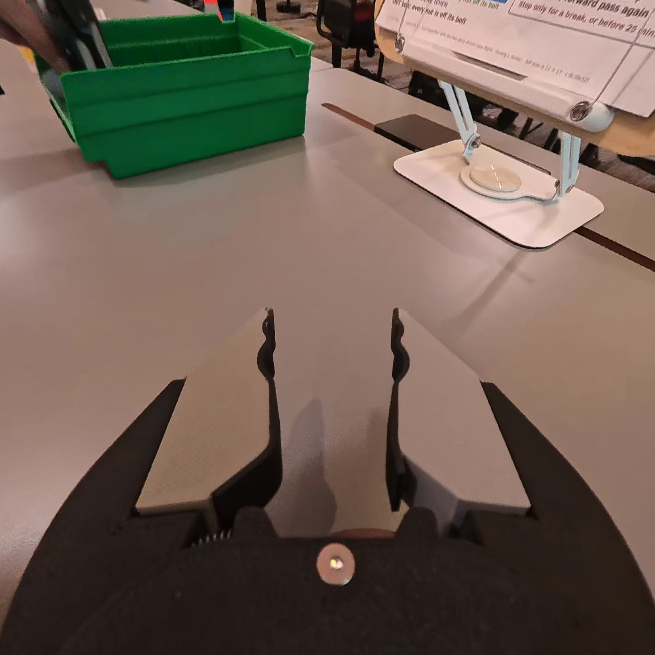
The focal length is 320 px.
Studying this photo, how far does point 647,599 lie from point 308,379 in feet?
0.637

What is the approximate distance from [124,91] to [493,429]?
44.6 cm

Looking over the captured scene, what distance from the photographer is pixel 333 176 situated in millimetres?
422

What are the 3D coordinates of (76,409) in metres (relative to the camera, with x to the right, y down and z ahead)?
(-0.162, 0.054, 0.211)

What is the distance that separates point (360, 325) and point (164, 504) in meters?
0.214

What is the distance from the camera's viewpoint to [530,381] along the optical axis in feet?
0.769

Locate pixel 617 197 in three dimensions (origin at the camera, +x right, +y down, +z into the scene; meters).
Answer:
(0.370, -0.165, 0.413)

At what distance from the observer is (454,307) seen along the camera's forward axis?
28.1cm

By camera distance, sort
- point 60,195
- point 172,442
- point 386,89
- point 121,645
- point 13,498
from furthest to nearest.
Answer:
1. point 386,89
2. point 60,195
3. point 13,498
4. point 172,442
5. point 121,645

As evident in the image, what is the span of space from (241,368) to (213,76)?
0.414 meters

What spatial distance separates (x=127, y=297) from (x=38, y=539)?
0.575 feet

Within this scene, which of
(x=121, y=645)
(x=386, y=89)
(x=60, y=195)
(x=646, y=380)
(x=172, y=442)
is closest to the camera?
(x=121, y=645)

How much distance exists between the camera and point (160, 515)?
5.9 centimetres

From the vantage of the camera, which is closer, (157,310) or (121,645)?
(121,645)

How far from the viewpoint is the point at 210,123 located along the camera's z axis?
41.0 centimetres

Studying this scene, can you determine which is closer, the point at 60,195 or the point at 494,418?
the point at 494,418

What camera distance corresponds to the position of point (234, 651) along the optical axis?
0.040m

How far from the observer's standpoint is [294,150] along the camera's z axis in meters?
0.466

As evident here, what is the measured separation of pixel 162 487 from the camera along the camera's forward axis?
64 millimetres

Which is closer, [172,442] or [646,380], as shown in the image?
[172,442]

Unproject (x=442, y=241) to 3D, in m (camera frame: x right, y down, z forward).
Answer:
(0.121, -0.088, 0.340)

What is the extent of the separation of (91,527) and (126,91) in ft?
1.401

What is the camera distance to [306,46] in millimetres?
424
